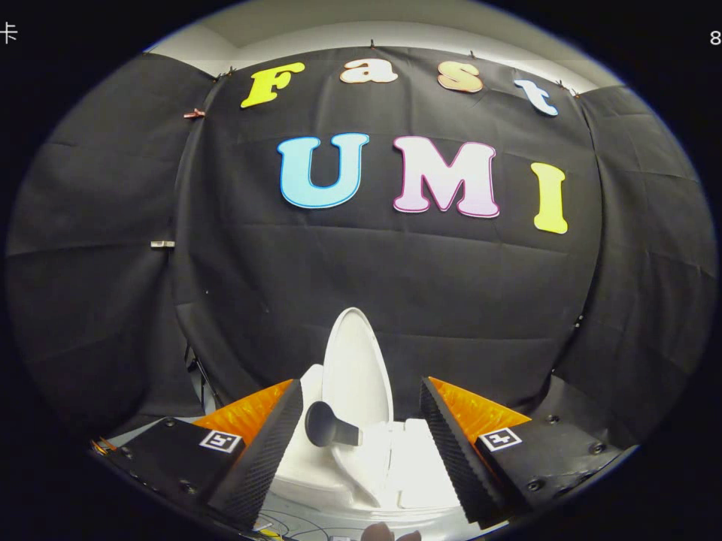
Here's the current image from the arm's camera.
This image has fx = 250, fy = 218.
- Order the spot at pixel (196, 355) and the spot at pixel (518, 300) by distance to the camera: which is closest?
- the spot at pixel (518, 300)
- Straight-line distance, the spot at pixel (196, 355) to the spot at pixel (517, 328)?
- approximately 53.8in
- What distance is there between the spot at pixel (432, 250) and the spot at pixel (518, 300)?
- approximately 15.5in
- depth of the spot at pixel (549, 301)
- approximately 29.3in
- Let me know the depth of the black cloth wall at (404, 285).
- approximately 31.6in
- If you stretched a string from the black cloth wall at (404, 285) straight to the spot at pixel (549, 301), how long would it be?
- approximately 23.3in
- What's the range from the camera to the spot at pixel (517, 328)?
- approximately 30.5in
- I'm wondering how far the spot at pixel (568, 238) is from the spot at pixel (208, 249).
- approximately 56.5in
